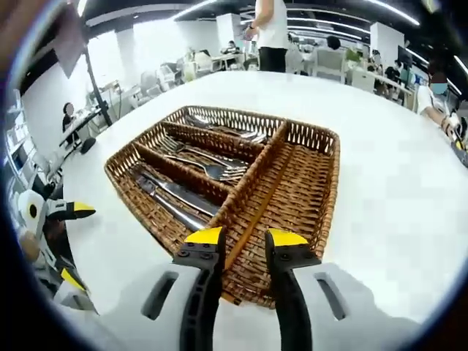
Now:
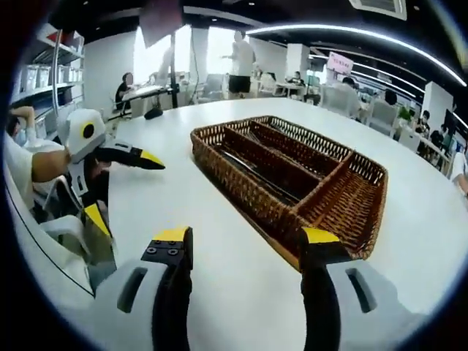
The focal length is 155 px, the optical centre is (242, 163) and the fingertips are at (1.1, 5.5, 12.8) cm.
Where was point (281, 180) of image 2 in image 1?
[196, 191]
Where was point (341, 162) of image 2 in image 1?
[267, 145]
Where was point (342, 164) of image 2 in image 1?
[268, 147]
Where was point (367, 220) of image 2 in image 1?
[319, 210]
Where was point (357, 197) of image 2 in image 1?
[301, 182]
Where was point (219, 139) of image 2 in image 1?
[137, 157]
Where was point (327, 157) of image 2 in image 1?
[250, 141]
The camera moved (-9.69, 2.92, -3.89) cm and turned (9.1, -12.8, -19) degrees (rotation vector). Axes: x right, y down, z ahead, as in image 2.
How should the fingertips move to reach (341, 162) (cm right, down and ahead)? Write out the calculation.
Match in image 1: (267, 145)
Lens distortion: too large to triangulate
Depth by eye ≈ 22.7 cm
Right of the camera ≈ 17.1 cm
Down from the camera ≈ -0.1 cm
From the fingertips = (right, down, depth) − fingertips = (17.1, -0.1, 22.7) − (1.1, 5.5, 12.8) = (16.0, -5.6, 9.9) cm
Is that point where the fingertips would close? no
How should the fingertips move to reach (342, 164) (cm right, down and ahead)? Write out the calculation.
Match in image 1: (268, 147)
Lens distortion: too large to triangulate
Depth by eye ≈ 22.6 cm
Right of the camera ≈ 17.2 cm
Down from the camera ≈ 0.2 cm
From the fingertips = (right, down, depth) − fingertips = (17.2, 0.2, 22.6) − (1.1, 5.5, 12.8) = (16.1, -5.3, 9.8) cm
Is that point where the fingertips would close? no
